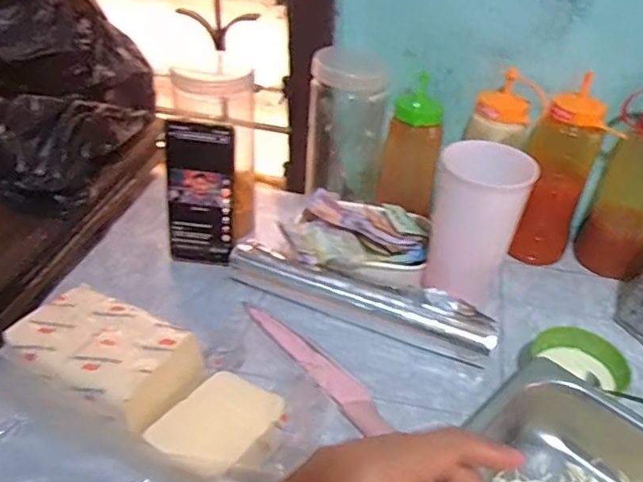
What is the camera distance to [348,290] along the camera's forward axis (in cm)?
60.8

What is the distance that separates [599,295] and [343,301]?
1.073 feet

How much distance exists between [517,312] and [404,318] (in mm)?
154

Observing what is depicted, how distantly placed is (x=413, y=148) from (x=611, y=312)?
315 millimetres

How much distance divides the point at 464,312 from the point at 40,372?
1.322 feet

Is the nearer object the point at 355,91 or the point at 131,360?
the point at 131,360

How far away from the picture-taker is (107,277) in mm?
661

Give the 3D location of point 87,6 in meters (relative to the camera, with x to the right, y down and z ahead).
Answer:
(-0.277, -0.278, 0.712)

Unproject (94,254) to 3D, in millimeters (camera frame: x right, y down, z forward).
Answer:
(-269, 18, 690)

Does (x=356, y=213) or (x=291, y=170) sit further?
(x=291, y=170)

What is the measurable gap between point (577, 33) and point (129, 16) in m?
0.61

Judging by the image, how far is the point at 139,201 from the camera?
0.80 meters

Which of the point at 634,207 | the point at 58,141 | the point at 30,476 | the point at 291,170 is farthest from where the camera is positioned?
the point at 291,170

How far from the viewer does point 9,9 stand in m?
0.65

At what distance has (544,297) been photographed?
0.67 metres

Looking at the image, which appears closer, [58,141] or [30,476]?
[30,476]

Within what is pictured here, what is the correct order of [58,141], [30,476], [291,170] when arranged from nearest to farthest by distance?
[30,476] < [58,141] < [291,170]

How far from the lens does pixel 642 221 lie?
686 mm

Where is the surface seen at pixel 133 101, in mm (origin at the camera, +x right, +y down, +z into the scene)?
(-243, -180, 764)

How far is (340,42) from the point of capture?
0.71 m

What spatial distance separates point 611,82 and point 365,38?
0.963 feet

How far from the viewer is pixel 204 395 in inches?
18.97

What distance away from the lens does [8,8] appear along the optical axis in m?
0.65
